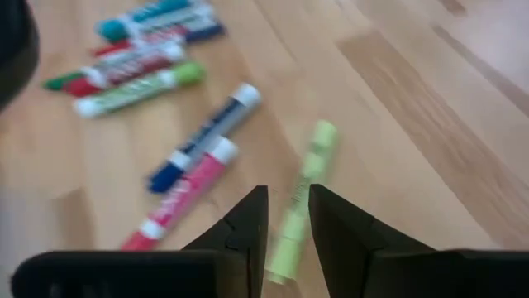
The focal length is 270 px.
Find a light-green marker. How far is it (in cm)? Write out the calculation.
Position in the image: (184, 74)
Edges: (77, 110), (203, 68)
Apparent span = √((203 - 77)² + (110 - 68)²) = 133 px
Real span ≈ 12.5 cm
Distance from the camera = focal length × real span / apparent span = 270 × 12.5 / 133 = 25.4 cm
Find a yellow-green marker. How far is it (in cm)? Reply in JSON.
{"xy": [282, 267], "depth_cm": 17.2}
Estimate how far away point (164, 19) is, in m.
0.289
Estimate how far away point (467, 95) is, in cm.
22.6
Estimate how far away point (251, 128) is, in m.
0.237
